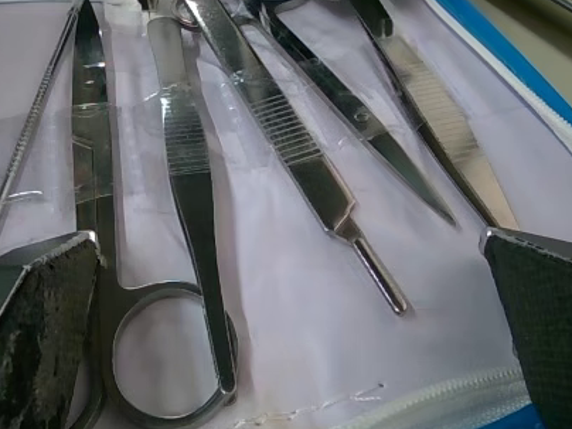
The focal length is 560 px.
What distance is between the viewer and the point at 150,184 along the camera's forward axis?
0.117m

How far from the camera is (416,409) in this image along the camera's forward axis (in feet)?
0.280

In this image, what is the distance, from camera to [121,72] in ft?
0.478

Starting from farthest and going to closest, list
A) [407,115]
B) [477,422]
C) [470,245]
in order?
1. [407,115]
2. [470,245]
3. [477,422]

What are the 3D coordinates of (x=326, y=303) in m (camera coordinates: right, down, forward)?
(0.007, 0.016, 0.099)

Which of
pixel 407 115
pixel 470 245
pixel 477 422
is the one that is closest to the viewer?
pixel 477 422

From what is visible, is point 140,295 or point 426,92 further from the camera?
point 426,92

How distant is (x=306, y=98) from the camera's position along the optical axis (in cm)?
13.8

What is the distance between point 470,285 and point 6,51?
0.135 m

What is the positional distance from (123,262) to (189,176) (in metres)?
0.024

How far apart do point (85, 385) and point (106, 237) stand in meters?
0.031

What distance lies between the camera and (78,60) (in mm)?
148

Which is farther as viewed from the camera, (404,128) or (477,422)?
(404,128)

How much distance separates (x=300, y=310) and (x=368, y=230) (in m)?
0.022

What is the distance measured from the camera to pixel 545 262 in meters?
0.090

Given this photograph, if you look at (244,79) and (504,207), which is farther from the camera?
(244,79)

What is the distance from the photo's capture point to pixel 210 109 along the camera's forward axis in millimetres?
134

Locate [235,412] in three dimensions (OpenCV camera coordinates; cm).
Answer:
(-0.8, 3.1, 8.8)

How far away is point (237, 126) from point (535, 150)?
65 millimetres

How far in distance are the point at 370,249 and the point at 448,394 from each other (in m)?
0.031

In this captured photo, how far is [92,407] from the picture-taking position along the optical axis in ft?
0.284

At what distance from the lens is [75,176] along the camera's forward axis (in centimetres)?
11.8

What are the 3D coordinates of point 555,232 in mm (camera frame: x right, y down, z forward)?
(49, 3, 106)
